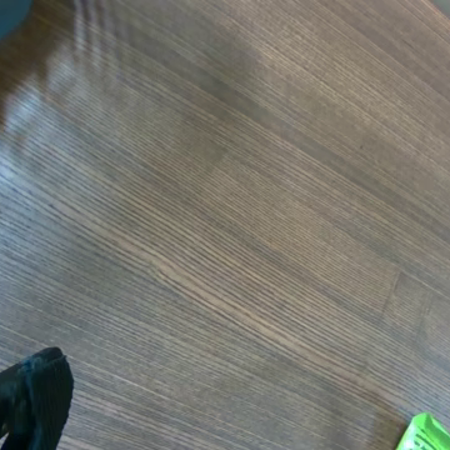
In which direction and by how much should the end effector translate sideways to align with the green packet at x=421, y=425?
(A) left: 100 mm
(B) right: 100 mm
B
How much reach is still needed along the approach axis to get level with the green packet at x=421, y=425?
(A) 56 mm
(B) 115 mm
B
